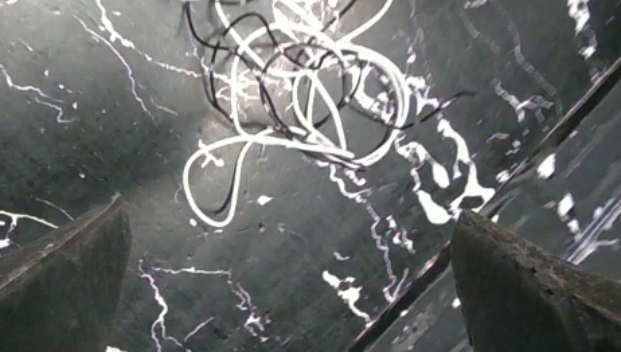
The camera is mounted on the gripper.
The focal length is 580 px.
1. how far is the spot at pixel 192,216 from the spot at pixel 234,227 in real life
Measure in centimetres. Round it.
2 cm
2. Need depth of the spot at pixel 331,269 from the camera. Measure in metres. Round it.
0.30 m
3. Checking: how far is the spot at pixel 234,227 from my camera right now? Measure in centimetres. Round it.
27 cm
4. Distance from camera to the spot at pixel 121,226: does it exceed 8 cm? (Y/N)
Y
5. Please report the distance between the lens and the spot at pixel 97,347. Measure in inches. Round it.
5 in
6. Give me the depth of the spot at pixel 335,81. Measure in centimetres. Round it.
28 cm
